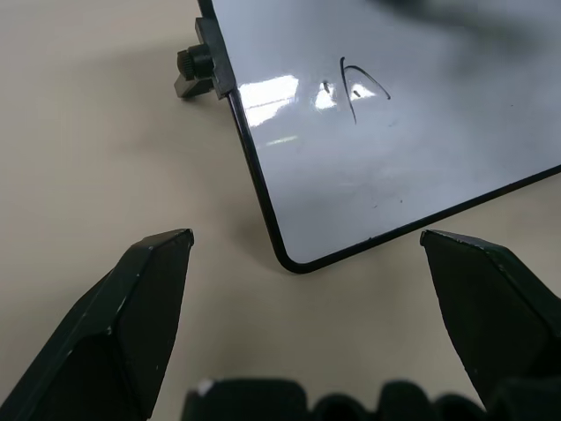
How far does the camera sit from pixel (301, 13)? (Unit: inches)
6.2 in or so.
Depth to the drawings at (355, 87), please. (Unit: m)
Estimated at 0.166 m.
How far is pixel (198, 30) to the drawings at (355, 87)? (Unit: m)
I'd say 0.075 m.
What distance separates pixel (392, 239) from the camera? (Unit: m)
0.174 m or so.
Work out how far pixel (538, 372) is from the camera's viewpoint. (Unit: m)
The depth is 0.061 m.
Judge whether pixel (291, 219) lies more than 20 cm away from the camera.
No
